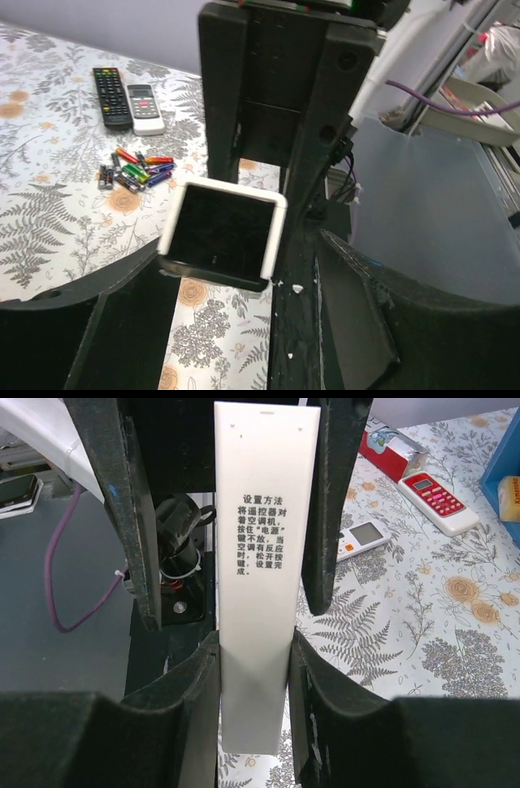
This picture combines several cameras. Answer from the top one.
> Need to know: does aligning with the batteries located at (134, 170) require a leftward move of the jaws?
yep
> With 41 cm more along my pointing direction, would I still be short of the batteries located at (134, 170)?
nope
